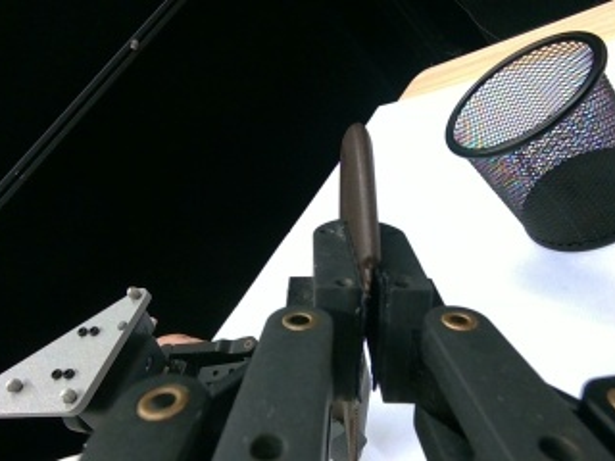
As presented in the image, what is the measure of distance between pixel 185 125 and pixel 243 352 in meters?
1.07

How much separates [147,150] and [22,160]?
0.28 m

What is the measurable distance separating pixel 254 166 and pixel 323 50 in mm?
469

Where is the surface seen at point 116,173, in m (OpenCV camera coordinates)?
(-0.505, -0.150, 1.119)

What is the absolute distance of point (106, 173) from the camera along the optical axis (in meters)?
1.11

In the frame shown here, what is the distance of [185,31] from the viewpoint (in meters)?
1.16

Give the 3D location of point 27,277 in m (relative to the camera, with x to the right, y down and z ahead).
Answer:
(-0.696, 0.117, 1.056)

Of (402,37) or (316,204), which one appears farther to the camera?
(402,37)

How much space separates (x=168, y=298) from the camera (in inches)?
48.45

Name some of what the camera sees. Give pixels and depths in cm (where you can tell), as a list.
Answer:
- comb [360, 202]
- cup [556, 145]: 20.3 cm

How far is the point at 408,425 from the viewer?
26.8cm

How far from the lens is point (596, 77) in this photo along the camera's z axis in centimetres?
18.9

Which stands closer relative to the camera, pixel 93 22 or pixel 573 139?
pixel 573 139

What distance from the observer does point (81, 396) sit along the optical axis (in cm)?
18.0

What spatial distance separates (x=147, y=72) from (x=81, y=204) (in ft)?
1.28

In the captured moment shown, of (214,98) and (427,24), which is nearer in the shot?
(214,98)

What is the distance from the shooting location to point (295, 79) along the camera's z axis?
1.36m

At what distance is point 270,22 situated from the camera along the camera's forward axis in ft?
4.24
